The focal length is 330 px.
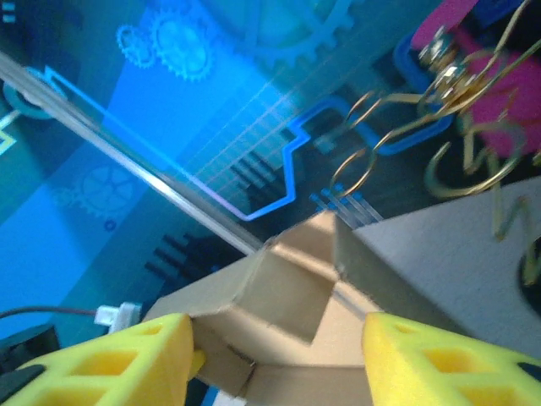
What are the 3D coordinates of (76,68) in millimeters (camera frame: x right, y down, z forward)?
(-424, -298, 711)

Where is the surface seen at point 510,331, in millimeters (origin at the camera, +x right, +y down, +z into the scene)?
(286, 149, 391)

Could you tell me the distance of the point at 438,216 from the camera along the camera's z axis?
1.940 ft

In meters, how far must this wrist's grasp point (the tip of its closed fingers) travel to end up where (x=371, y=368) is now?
0.027

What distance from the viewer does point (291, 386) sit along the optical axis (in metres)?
0.368

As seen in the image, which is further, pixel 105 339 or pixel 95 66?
pixel 95 66

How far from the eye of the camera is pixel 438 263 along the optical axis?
1.735 ft

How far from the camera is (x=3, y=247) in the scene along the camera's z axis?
0.683 meters

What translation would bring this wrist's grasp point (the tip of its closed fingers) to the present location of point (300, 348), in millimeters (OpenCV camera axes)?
(29, 114, 251)

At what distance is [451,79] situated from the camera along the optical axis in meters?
0.249

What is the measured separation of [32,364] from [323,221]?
0.441 ft

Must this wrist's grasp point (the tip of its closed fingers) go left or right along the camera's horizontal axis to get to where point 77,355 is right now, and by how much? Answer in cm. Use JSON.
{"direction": "left", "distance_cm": 4.2}

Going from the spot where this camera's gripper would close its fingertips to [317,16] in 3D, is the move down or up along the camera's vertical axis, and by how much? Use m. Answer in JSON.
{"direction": "up", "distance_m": 0.287}

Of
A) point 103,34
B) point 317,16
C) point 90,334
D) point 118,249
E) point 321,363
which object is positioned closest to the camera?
point 321,363

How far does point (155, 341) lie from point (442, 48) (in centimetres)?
26.8

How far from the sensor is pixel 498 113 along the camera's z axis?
13.34 inches

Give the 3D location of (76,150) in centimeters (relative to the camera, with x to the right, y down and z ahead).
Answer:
(-48.4, -13.7, 81.3)

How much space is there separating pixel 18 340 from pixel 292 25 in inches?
19.87

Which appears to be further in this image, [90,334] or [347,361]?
[90,334]

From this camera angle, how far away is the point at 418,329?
0.253ft

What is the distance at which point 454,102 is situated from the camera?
0.843ft

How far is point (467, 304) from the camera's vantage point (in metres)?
0.450

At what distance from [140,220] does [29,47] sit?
45.0 centimetres

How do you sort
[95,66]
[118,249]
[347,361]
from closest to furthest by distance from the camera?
[347,361]
[95,66]
[118,249]

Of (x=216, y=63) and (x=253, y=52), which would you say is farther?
(x=216, y=63)

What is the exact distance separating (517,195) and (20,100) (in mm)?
1026

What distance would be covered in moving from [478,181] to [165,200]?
73.5 centimetres
